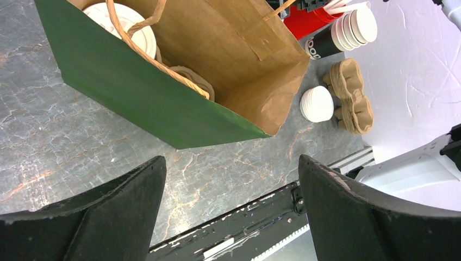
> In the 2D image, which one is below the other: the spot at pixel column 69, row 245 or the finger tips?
The spot at pixel column 69, row 245 appears below the finger tips in the 2D image.
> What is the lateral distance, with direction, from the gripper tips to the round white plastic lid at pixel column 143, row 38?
My estimate is 4 inches left.
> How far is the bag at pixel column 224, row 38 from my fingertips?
8 inches in a straight line.
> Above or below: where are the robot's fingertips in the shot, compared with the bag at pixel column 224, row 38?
In the shot, the robot's fingertips are below the bag at pixel column 224, row 38.
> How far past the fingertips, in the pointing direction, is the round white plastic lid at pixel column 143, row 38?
Looks like 7 inches.
